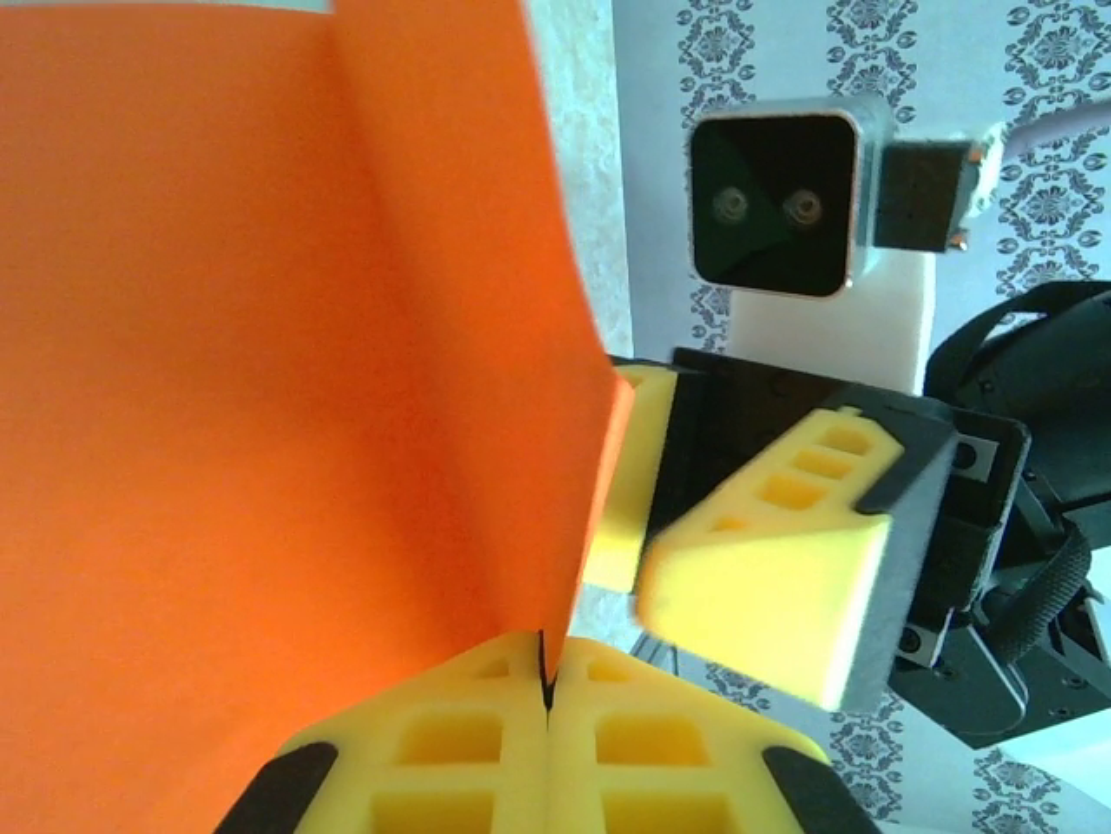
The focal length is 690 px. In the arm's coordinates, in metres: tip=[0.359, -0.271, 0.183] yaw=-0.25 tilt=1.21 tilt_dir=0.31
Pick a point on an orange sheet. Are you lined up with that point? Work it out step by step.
Orange sheet: pixel (315, 409)
Spot straight below the gripper: (84, 604)
Gap right in the picture: about 0.040 m
Gap up in the picture: about 0.042 m
Picture right, in the arm's axes = (cos(yaw), sin(yaw)) = (cos(-0.25), sin(-0.25)) = (0.969, -0.247)
Picture up, in the arm's axes = (-sin(yaw), cos(yaw)) = (0.247, 0.969)
Move = gap right * picture right + gap up * picture up = 0.040 * (0.969, -0.247) + 0.042 * (0.247, 0.969) = (0.049, 0.031) m
New position = tip + move = (0.359, -0.271) + (0.049, 0.031) = (0.408, -0.240) m
Length of the move = sqrt(0.049^2 + 0.031^2) = 0.058 m
Lined up (within 0.02 m)? 0.058 >= 0.02, so no
